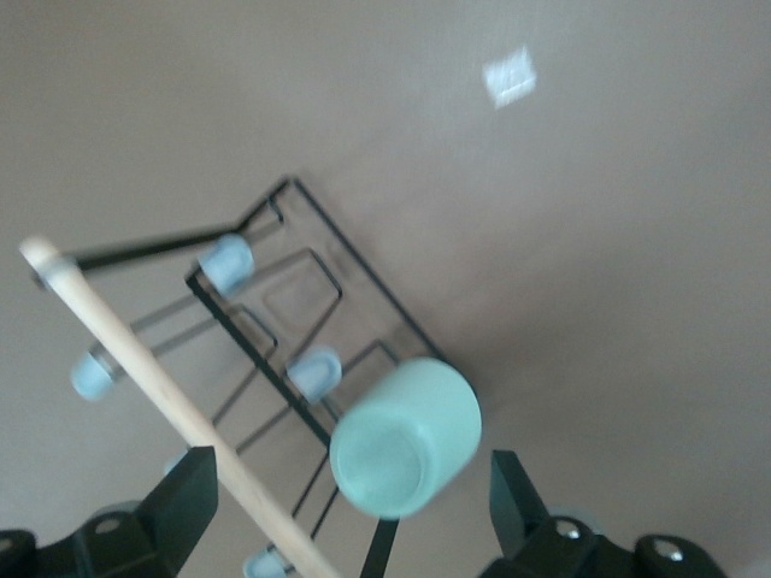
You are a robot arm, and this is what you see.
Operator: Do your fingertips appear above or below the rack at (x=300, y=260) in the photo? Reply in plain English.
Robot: In the photo, the fingertips are below the rack at (x=300, y=260).
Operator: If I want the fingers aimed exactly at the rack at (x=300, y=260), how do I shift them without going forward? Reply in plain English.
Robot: 5.7cm left and 5.9cm up, roughly.
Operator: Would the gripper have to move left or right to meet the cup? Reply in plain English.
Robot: The cup? right.
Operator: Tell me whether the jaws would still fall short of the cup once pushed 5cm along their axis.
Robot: Yes
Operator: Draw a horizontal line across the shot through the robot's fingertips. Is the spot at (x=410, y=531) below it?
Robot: Yes.
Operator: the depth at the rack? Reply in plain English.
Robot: The depth is 37.1cm.
